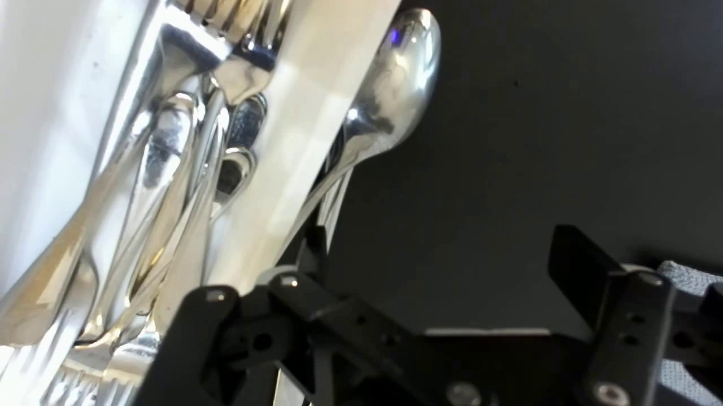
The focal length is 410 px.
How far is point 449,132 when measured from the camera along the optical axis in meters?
0.211

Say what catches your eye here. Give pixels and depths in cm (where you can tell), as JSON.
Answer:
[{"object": "metal spoon", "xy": [404, 73], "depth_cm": 18.2}, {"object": "white cutlery tray", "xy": [316, 101]}]

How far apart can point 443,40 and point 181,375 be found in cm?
17.3

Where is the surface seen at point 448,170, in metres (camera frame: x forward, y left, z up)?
(0.219, -0.044, 0.018)

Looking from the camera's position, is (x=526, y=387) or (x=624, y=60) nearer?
(x=526, y=387)

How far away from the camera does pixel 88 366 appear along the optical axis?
0.624 ft

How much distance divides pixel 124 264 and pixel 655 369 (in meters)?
0.186

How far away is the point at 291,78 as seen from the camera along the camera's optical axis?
0.166 m

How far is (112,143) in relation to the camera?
0.532 ft

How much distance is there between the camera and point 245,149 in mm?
173

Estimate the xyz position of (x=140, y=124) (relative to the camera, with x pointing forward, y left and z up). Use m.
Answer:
(0.162, 0.087, 0.031)

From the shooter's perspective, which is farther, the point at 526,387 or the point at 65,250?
the point at 65,250

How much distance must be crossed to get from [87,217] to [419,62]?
0.154 m

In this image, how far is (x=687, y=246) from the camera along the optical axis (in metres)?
0.298

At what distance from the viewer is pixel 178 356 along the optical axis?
87mm

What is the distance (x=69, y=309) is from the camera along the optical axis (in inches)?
7.01

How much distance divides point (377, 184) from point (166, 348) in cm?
13.6

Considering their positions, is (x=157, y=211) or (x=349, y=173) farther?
(x=349, y=173)
